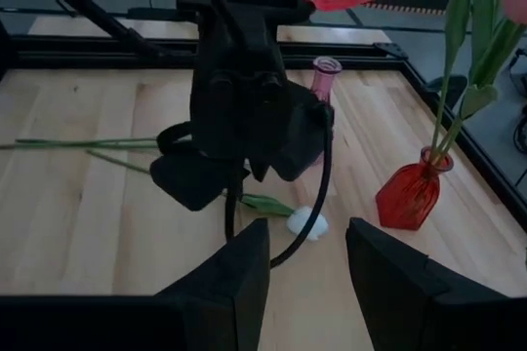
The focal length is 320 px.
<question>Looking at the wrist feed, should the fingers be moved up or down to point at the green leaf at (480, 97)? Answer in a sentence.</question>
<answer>To be aimed dead at the green leaf at (480, 97), I should move in my camera view up.</answer>
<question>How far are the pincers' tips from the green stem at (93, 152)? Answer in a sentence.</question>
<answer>The green stem at (93, 152) sits 15.8 inches from the gripper's fingertips.</answer>
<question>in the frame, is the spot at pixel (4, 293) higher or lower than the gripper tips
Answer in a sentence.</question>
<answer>In the frame, the spot at pixel (4, 293) appears lower than the gripper tips.</answer>
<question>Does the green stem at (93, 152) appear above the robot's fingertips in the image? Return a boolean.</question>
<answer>True.</answer>
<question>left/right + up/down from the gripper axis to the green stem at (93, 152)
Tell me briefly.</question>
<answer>Move 10.2 inches left and 2.4 inches down.</answer>
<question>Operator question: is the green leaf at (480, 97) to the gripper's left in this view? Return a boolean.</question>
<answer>false</answer>
